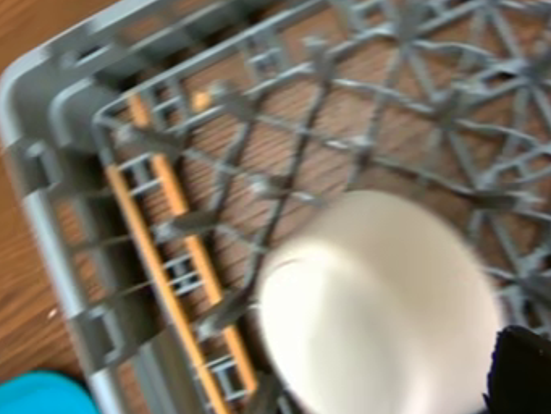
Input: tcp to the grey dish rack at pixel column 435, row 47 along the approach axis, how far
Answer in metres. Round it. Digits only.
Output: 0.24
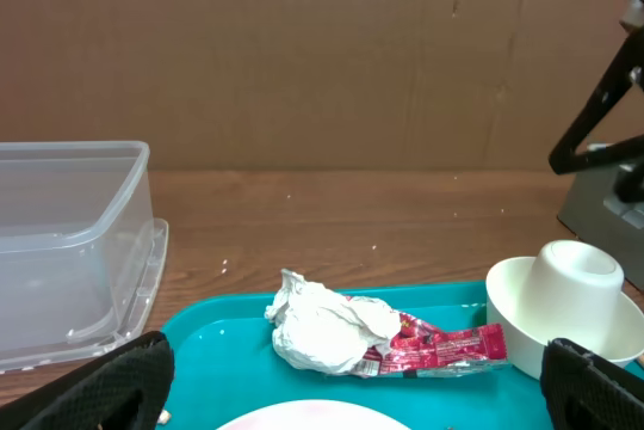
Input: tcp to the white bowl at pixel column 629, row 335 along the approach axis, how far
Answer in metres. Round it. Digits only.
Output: 0.15
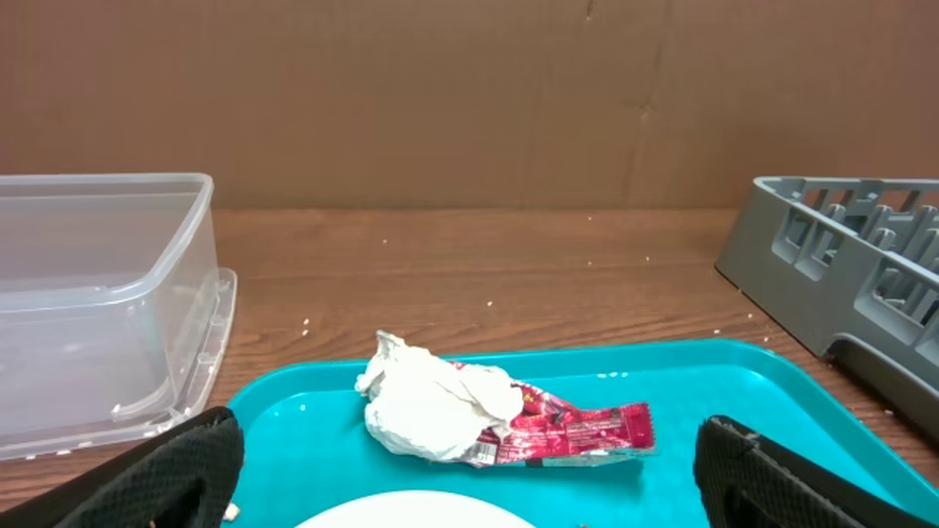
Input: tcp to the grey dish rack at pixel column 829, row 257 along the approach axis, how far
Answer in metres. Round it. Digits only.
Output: 0.30
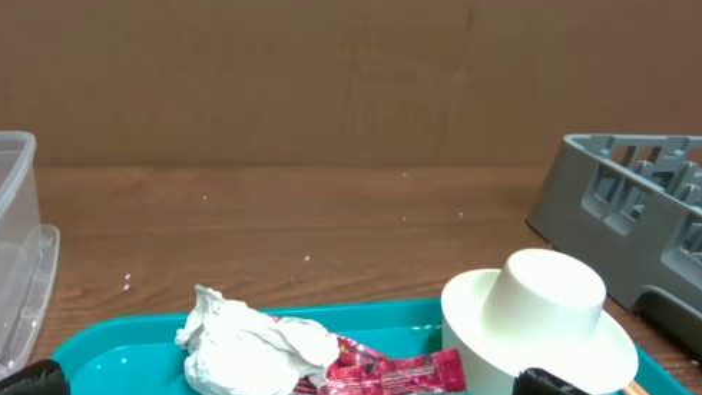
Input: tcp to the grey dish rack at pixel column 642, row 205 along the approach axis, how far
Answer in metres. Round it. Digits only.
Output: 0.30
